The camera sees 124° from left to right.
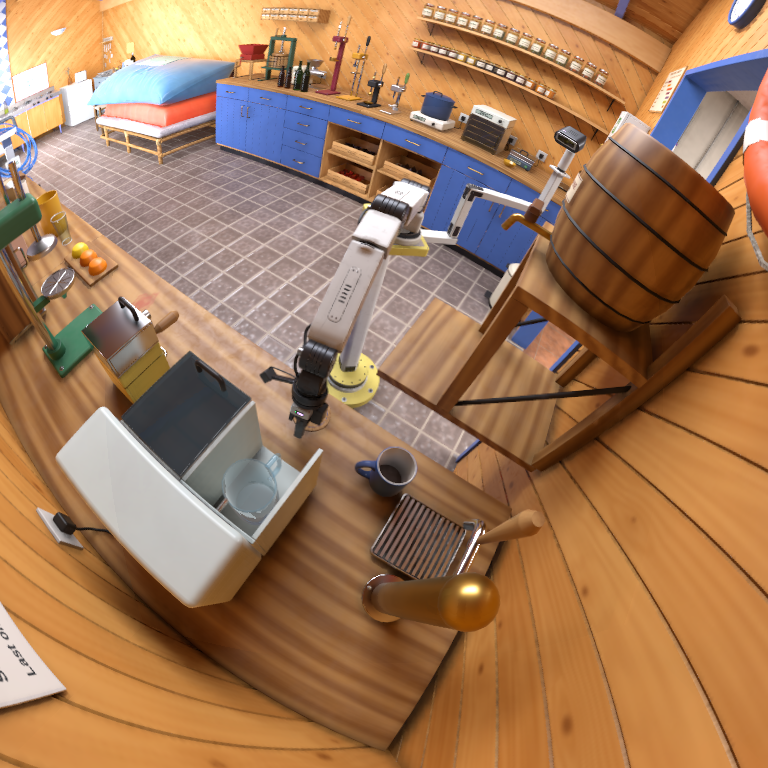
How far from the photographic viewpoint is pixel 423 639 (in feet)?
1.86

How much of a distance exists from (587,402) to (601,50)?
287.5 cm

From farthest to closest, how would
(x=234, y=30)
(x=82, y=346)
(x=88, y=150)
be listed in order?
(x=88, y=150) > (x=234, y=30) > (x=82, y=346)

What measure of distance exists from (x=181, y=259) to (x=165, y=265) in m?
0.13

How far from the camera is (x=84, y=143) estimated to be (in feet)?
10.07

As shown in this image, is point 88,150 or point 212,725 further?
point 88,150

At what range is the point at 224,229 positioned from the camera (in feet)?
7.93

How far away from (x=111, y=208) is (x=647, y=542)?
3942mm

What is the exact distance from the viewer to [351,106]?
2.27 m

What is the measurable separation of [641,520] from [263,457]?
2.211 ft

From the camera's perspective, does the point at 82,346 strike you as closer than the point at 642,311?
No

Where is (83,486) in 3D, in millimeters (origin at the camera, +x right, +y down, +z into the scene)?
(-401, 137, 341)

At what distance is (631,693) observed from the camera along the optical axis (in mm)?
192

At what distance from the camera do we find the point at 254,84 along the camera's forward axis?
2409 millimetres

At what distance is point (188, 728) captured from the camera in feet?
0.69

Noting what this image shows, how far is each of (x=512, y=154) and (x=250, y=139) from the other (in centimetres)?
258.7

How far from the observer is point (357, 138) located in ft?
9.16

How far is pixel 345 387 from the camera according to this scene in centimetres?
180.3

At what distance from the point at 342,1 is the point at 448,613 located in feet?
13.68

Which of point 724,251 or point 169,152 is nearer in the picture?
point 724,251

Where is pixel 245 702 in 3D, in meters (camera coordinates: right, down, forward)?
(-0.218, 0.502, 0.370)

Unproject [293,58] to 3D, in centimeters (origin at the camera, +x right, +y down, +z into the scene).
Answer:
(-87.9, -316.2, 234.5)

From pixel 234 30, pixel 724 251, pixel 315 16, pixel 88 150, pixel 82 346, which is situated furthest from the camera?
pixel 88 150
